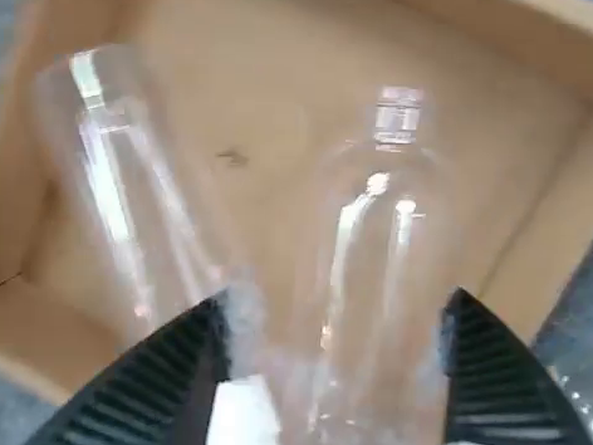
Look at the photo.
| the surface at (84, 298) observed depth | 20.0 cm |
| farther item, the surface at (460, 78) vs the surface at (550, 5) | the surface at (460, 78) |
| the surface at (21, 93) observed depth | 16.2 cm |
